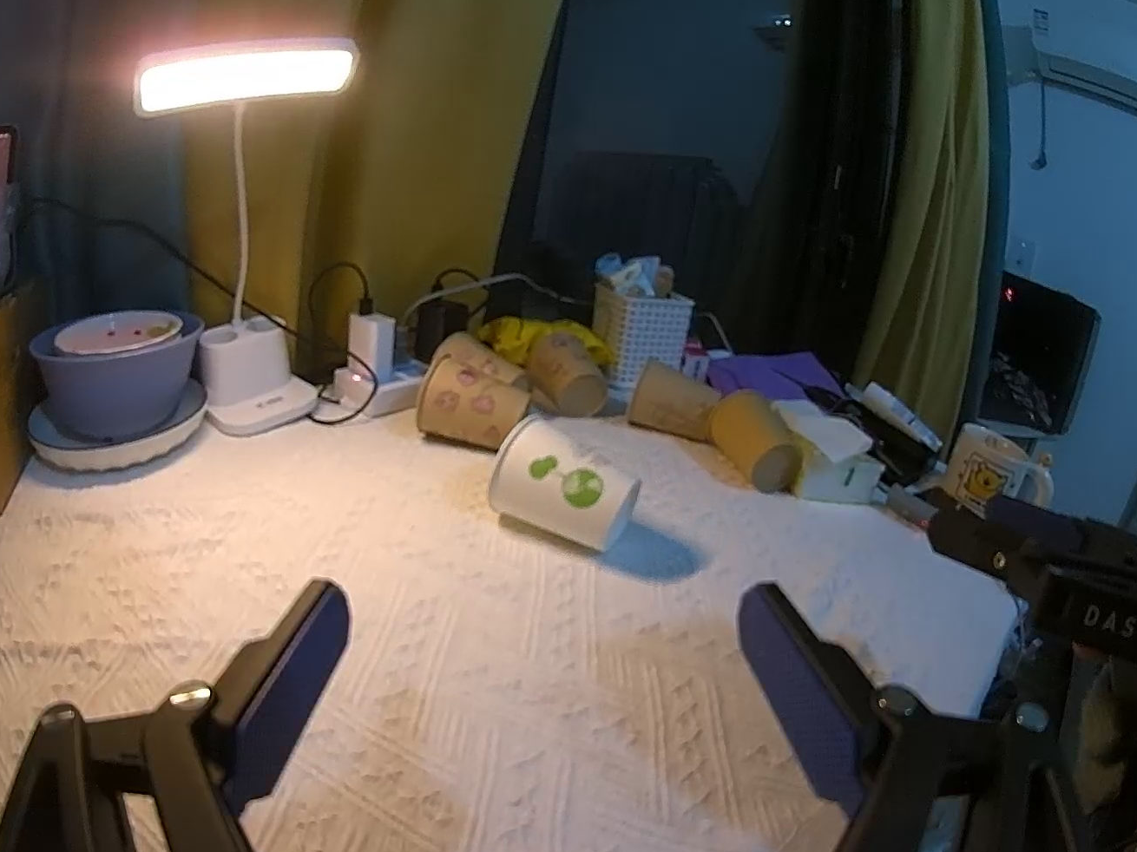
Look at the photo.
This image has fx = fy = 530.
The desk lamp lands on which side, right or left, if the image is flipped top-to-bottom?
left
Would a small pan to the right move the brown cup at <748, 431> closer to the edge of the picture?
no
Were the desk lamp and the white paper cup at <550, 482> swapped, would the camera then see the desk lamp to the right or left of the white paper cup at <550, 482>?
right
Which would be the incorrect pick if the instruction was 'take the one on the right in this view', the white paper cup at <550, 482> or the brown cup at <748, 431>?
the white paper cup
